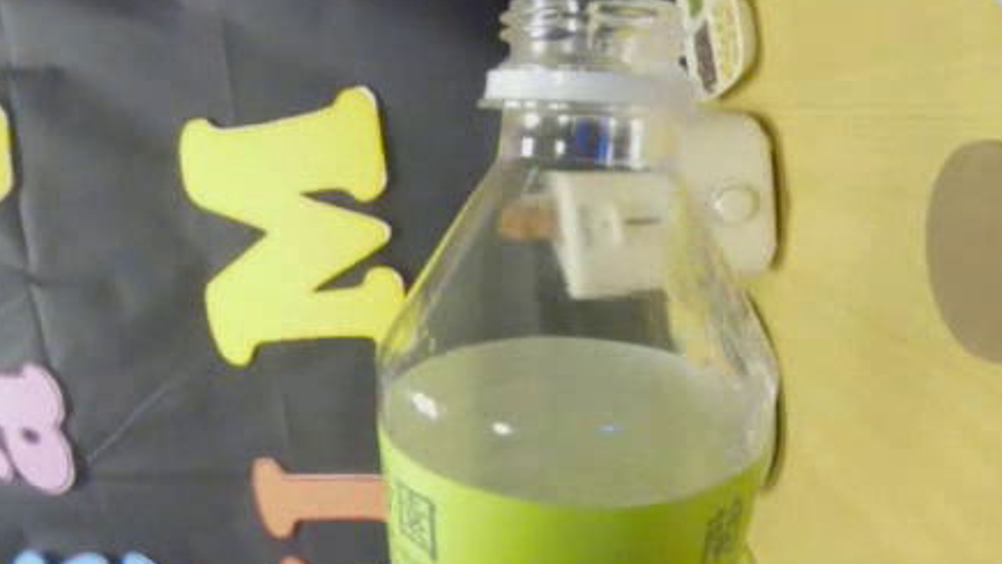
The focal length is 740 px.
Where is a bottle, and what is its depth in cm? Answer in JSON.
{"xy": [574, 357], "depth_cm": 9.0}
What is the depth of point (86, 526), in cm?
95.4
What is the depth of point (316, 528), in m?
0.940
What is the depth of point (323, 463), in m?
0.916
